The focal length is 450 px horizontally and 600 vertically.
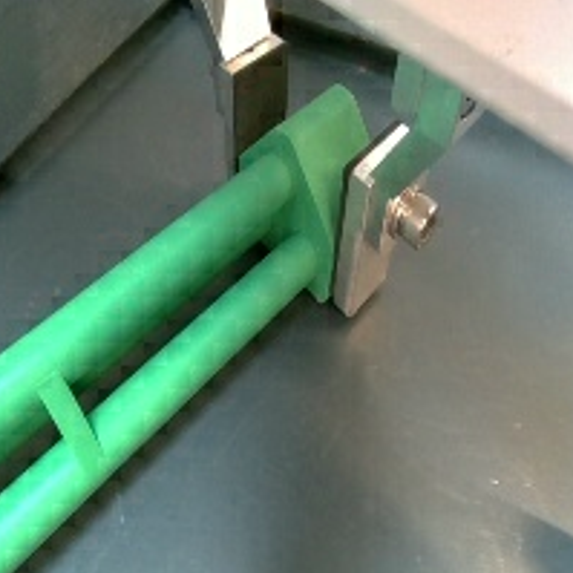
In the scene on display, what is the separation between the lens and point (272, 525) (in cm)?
10.9

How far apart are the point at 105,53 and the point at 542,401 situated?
19.6 cm

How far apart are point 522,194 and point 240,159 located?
110 mm

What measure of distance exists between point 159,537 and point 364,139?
4.09 inches

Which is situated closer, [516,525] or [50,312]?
[516,525]

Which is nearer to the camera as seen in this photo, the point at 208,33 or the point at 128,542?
the point at 128,542

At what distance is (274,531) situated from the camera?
0.356ft

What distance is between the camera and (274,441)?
0.395ft

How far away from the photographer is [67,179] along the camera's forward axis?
0.171 metres

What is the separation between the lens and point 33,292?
143 millimetres

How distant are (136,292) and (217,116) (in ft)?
0.333

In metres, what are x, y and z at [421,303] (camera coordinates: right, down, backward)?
(0.044, 0.004, -0.148)

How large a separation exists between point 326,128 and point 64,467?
3.84 inches

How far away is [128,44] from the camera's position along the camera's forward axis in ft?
0.690

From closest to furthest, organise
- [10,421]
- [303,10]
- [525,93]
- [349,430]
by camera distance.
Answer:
1. [525,93]
2. [10,421]
3. [349,430]
4. [303,10]

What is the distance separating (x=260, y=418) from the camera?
0.406ft

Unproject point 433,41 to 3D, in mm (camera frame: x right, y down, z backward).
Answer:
(22, -27, -69)

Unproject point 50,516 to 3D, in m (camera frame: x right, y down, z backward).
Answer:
(-0.054, 0.039, -0.099)

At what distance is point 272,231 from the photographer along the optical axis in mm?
149

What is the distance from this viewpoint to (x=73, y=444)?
0.326 feet

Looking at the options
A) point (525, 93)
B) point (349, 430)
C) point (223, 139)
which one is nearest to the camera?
point (525, 93)

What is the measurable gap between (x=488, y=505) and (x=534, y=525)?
1.1 centimetres
